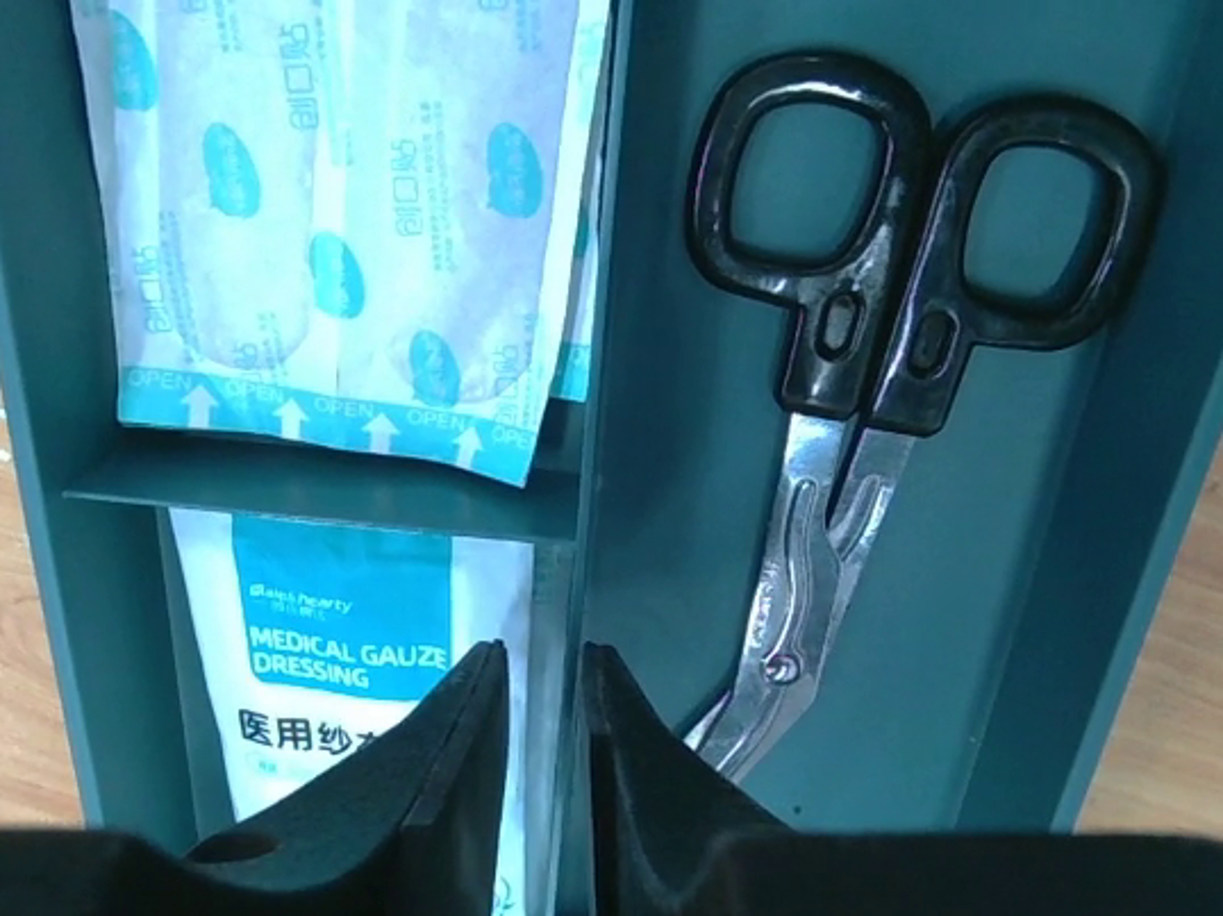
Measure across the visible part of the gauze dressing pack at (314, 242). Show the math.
True size ≈ 6.6 cm
Edge pixels: (107, 242), (573, 242)
Apparent size = 573 - 107 = 466 px
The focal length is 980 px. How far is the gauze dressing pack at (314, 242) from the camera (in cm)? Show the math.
Depth = focal length × true size / apparent size = 980 × 6.6 / 466 = 13.9 cm
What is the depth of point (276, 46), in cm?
12.6
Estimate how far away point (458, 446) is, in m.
0.149
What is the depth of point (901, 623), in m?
0.165
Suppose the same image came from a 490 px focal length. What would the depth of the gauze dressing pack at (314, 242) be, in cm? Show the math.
Depth = focal length × true size / apparent size = 490 × 6.6 / 466 = 6.9 cm
